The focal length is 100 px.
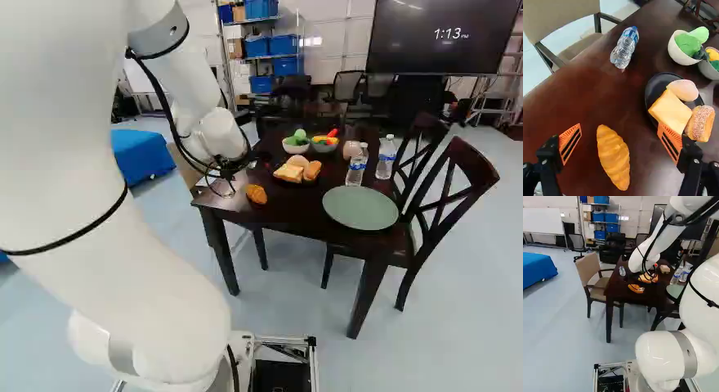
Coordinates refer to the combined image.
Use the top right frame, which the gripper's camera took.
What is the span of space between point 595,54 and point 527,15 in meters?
0.332

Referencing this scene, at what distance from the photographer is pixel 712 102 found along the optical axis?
420 millimetres

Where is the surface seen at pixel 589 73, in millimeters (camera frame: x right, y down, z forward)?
(-97, -73, 296)

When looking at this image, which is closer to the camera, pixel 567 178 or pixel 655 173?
pixel 567 178

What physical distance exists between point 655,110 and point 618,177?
0.607 ft

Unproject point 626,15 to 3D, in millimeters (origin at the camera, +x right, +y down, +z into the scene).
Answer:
(93, -1448, 1740)

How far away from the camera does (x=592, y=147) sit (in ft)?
0.744

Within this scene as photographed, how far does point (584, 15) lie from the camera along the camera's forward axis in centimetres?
57.9

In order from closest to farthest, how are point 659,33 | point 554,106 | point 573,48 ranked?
1. point 554,106
2. point 659,33
3. point 573,48

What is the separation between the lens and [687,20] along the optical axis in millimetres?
647

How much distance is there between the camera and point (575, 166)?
0.203 meters

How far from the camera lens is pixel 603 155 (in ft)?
0.647

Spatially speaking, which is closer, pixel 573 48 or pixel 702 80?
pixel 702 80

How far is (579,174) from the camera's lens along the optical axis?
0.659 ft

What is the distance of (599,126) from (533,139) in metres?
0.141

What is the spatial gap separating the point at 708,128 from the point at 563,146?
1.200 feet

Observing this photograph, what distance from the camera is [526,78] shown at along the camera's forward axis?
0.922 metres
